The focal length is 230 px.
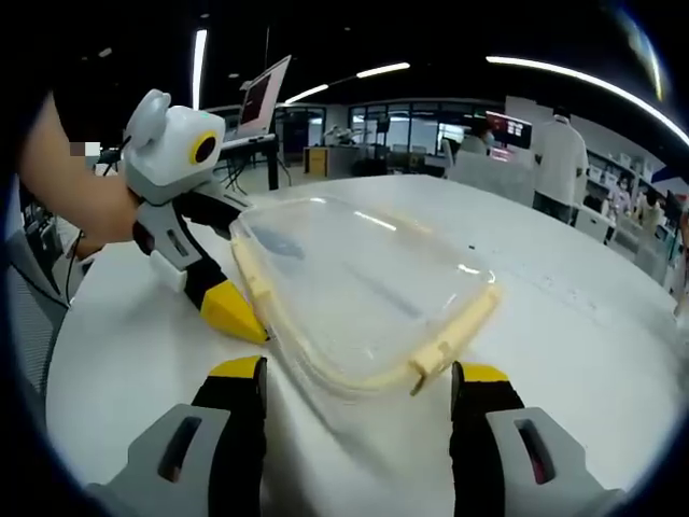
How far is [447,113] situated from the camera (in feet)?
14.111

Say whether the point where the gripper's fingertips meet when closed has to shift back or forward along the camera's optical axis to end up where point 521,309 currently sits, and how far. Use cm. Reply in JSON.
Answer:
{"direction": "forward", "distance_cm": 5.2}

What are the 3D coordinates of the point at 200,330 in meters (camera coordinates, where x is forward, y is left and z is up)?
(0.150, 0.124, -0.055)

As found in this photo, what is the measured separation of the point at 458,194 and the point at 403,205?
11.02 inches

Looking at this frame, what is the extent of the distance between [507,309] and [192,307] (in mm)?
298

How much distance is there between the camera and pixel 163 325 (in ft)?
0.474

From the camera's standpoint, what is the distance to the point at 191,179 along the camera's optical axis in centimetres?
14.0

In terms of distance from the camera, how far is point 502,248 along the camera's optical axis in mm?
301

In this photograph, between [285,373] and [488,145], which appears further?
[488,145]

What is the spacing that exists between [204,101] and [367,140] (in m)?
4.642

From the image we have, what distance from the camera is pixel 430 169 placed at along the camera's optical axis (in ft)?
13.618

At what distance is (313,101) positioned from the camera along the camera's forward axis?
5.067m

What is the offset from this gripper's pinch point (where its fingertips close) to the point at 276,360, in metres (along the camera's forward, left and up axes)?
(0.009, 0.063, -0.010)

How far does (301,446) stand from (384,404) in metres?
0.053

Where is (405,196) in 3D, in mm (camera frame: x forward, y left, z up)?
(532, -128, 160)

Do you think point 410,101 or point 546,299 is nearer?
point 546,299

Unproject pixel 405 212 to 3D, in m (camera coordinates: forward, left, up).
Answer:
(0.415, -0.098, 0.093)

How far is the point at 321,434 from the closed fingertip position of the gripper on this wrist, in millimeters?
56

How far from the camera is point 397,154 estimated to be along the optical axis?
15.253ft

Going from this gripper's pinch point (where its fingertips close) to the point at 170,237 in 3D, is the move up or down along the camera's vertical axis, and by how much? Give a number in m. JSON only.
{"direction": "up", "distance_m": 0.072}

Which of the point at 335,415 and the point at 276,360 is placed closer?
the point at 335,415

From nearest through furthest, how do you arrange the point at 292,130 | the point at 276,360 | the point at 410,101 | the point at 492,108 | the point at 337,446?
1. the point at 337,446
2. the point at 276,360
3. the point at 492,108
4. the point at 410,101
5. the point at 292,130

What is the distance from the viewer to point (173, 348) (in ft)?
0.422

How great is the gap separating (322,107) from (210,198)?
21.472 feet

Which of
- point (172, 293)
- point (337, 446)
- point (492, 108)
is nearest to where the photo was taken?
point (337, 446)

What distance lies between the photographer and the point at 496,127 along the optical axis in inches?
80.62

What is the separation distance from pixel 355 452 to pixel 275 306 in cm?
8.8
